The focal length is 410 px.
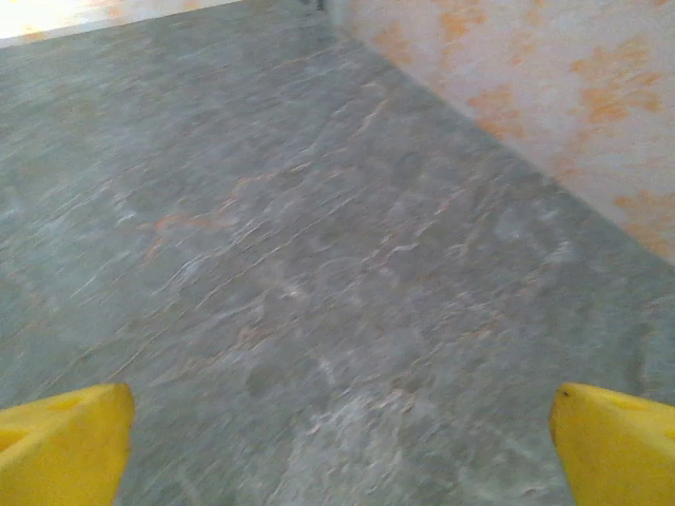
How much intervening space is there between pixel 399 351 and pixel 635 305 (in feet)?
0.372

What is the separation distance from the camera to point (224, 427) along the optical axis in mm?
150

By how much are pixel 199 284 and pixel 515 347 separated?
0.466 ft

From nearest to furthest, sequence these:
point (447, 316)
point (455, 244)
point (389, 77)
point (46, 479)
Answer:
point (46, 479) → point (447, 316) → point (455, 244) → point (389, 77)

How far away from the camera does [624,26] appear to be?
0.768ft

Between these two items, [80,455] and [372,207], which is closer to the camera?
[80,455]

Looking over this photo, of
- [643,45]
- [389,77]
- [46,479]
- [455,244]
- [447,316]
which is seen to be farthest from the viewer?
[389,77]

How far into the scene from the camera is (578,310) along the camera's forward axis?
185 mm

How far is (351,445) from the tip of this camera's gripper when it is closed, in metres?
0.064

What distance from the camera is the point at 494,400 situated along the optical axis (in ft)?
0.519

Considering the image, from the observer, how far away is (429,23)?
0.353 metres

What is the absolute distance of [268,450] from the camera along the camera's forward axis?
5.73 inches

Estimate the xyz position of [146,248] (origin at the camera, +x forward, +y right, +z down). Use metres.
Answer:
(0.204, -0.097, -0.001)

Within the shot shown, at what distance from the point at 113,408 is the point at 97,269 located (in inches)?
5.15

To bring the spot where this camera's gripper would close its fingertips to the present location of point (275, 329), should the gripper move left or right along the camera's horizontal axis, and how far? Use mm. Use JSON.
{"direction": "left", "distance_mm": 29}

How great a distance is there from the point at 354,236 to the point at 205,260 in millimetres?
75

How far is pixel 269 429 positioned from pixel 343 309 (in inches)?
2.29

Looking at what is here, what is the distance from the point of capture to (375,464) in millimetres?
143

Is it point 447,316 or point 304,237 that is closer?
point 447,316

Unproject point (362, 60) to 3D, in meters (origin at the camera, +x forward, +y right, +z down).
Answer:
(0.332, 0.017, -0.153)

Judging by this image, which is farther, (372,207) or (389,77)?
(389,77)

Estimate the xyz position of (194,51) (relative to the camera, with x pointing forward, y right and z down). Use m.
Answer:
(0.338, -0.122, -0.164)

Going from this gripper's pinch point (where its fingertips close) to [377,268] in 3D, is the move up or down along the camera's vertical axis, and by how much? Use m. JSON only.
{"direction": "up", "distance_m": 0.026}

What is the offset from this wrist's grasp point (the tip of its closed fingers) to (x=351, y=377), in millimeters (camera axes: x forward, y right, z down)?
(70, 4, 16)

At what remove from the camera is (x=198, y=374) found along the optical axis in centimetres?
16.3

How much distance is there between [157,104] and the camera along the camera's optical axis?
0.286 m

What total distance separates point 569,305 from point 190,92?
27.7 centimetres
